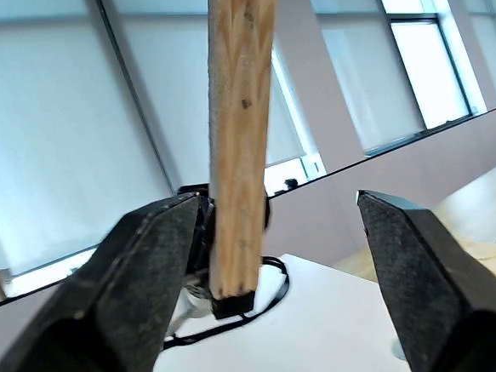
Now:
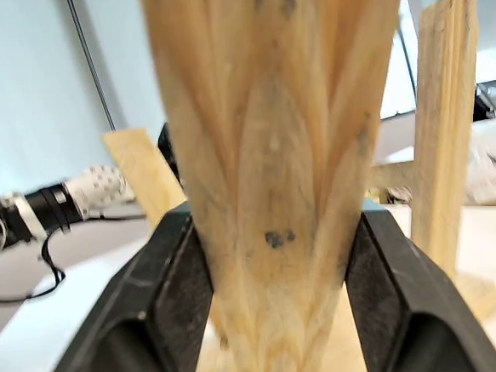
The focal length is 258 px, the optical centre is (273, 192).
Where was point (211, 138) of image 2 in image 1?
moved
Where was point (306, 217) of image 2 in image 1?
moved
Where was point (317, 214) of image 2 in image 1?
moved
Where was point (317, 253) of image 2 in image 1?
moved
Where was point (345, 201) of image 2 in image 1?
moved
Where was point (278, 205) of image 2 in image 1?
moved
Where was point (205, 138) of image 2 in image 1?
moved
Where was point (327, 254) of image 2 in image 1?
moved
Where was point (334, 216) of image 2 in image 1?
moved
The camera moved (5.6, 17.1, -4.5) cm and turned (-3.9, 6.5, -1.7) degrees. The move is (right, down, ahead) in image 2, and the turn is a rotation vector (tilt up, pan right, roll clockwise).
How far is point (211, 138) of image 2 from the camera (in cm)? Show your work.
In image 1: it moved, so can't triangulate
Depth ≈ 5.6 cm
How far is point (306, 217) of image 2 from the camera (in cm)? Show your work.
In image 1: it moved, so can't triangulate
Depth ≈ 6.3 cm
